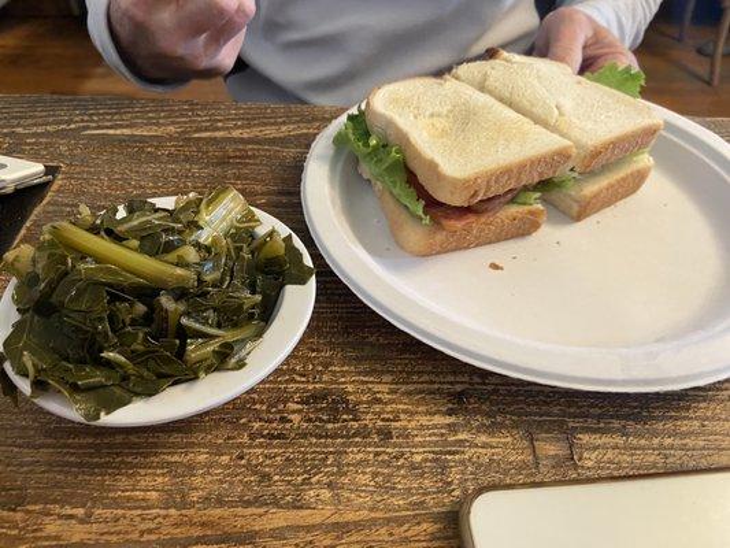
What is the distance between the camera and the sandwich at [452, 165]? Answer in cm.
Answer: About 50.5 cm.
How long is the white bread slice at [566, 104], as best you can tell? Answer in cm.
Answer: It's 11.6 cm long.
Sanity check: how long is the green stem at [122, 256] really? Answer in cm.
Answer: Roughly 6.4 cm.
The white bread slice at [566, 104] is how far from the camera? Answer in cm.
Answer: About 56.3 cm.
